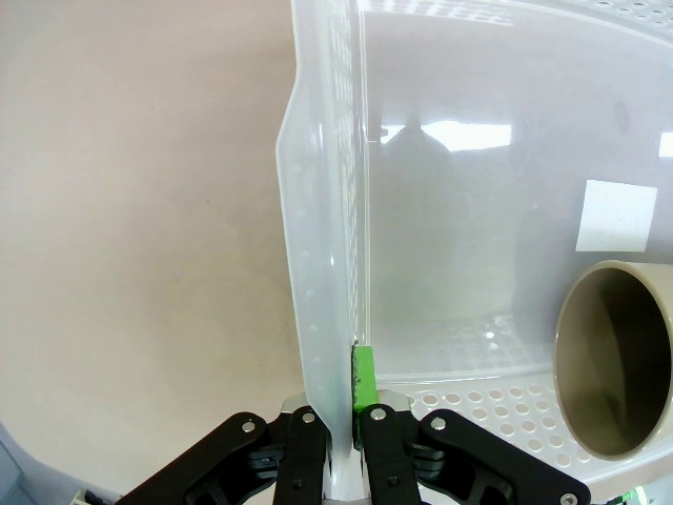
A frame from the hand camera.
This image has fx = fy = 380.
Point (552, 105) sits 136 millimeters from the camera.
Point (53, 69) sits 149 millimeters from the camera.
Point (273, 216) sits 174 millimeters from the camera.
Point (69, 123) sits 162 millimeters from the camera.
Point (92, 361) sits 231 millimeters from the camera.
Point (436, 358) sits 191 millimeters from the camera.
